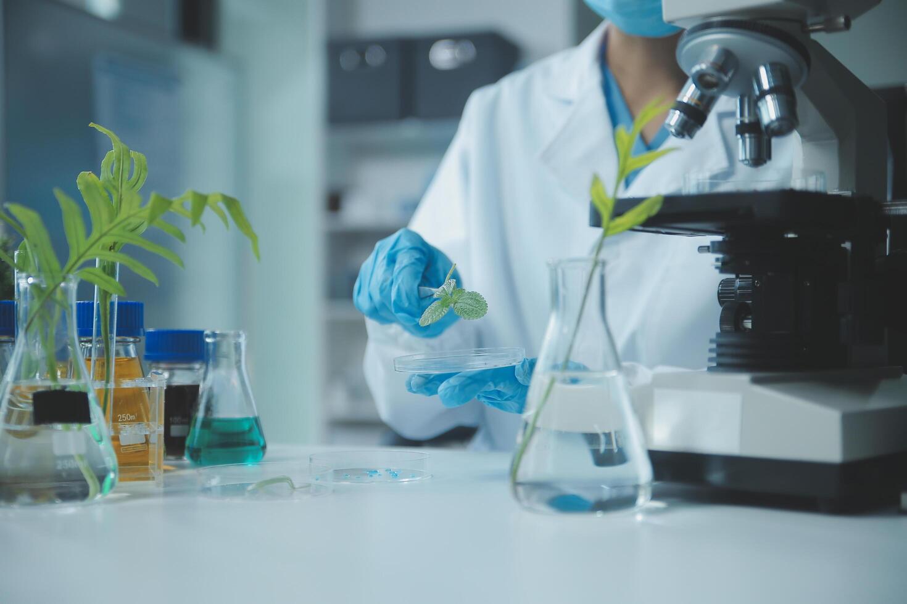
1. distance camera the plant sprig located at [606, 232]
79.7 cm
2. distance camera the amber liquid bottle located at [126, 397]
94.2 cm
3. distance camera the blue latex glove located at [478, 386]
96.8 cm
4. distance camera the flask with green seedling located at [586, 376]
79.5 cm
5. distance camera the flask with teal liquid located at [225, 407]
101.3 cm
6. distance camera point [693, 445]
84.7 cm
